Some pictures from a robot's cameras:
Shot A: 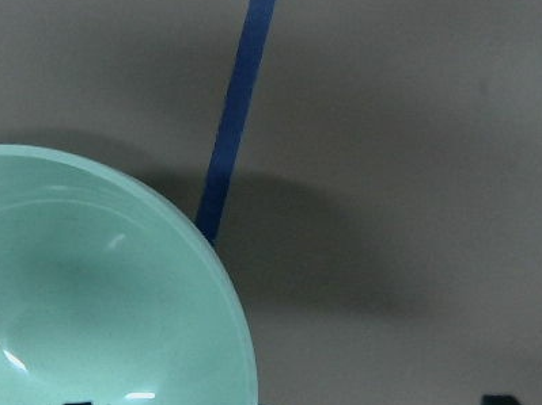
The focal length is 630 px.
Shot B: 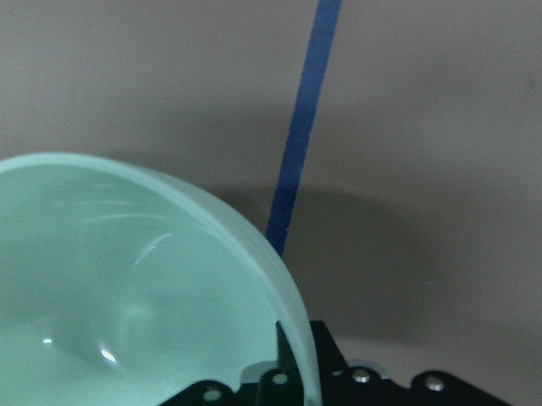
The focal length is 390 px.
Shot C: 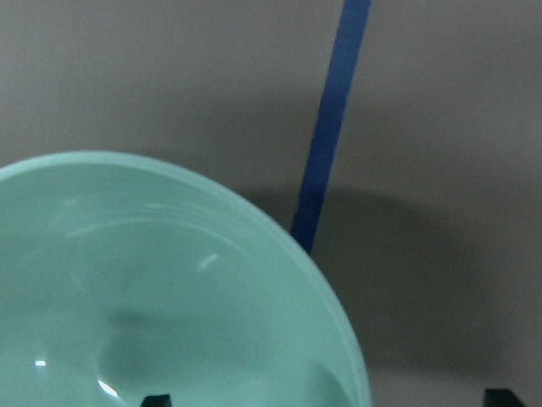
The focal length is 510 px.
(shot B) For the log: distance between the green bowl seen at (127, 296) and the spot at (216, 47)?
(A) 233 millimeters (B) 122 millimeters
B
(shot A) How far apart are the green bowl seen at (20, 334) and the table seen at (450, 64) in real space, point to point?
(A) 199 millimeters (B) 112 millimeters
A
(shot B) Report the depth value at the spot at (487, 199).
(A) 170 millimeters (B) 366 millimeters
A
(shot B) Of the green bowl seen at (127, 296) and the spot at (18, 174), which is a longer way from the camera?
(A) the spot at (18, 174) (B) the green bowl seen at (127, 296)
B
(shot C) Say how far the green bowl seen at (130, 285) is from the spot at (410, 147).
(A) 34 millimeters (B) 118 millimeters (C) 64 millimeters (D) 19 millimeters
B
